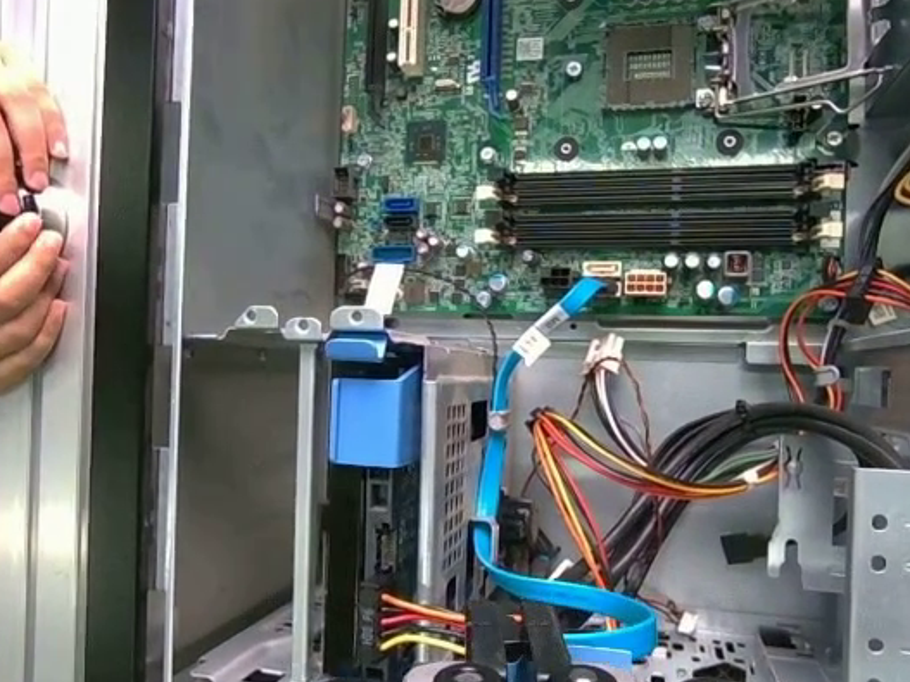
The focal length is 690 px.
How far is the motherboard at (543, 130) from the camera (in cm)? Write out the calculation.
Real size ~ 24.0 cm
Opposite edges: (342, 130), (846, 130)
Apparent size = 846 - 342 = 504 px
Distance from the camera = focal length * real size / apparent size = 690 * 24.0 / 504 = 32.9 cm
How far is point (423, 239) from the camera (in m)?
0.340
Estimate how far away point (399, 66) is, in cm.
34.7
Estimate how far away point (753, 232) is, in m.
0.304
